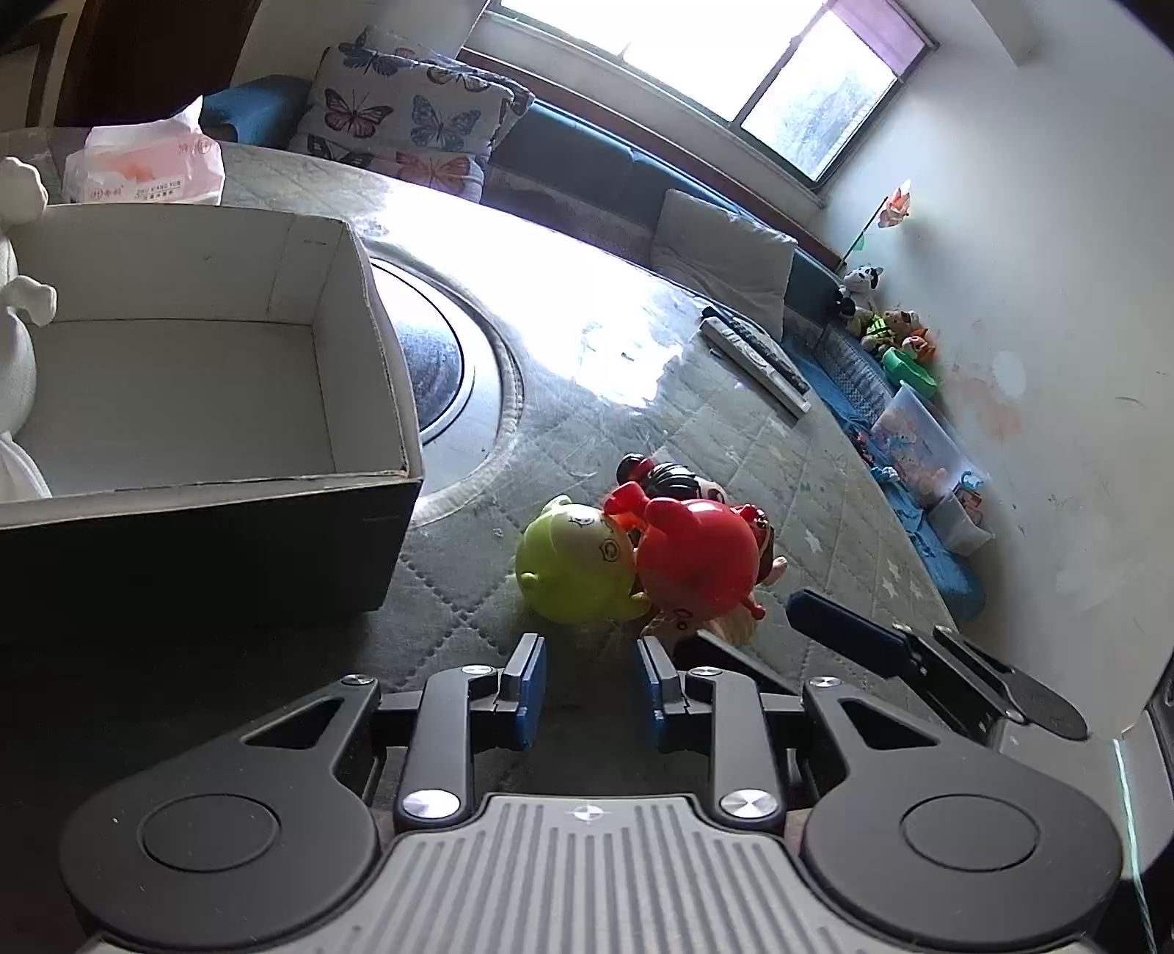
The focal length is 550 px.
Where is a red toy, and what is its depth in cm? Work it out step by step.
Pixel: (698, 548)
Endpoints: (680, 500), (686, 623)
Size in pixels = sqrt((686 - 680)^2 + (623 - 500)^2) = 123 px
True size ≈ 4.7 cm
Distance from the camera = focal length * true size / size in pixels = 550 * 4.7 / 123 = 21.0 cm
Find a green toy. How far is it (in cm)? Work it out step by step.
Pixel: (577, 561)
Endpoints: (554, 499), (592, 620)
Size in pixels = sqrt((592 - 554)^2 + (620 - 499)^2) = 127 px
True size ≈ 5.1 cm
Distance from the camera = focal length * true size / size in pixels = 550 * 5.1 / 127 = 22.1 cm
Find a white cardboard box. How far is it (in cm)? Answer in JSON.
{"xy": [221, 435], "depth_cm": 19.6}
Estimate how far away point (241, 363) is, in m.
0.225
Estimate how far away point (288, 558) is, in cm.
14.0
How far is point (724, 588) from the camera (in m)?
0.200
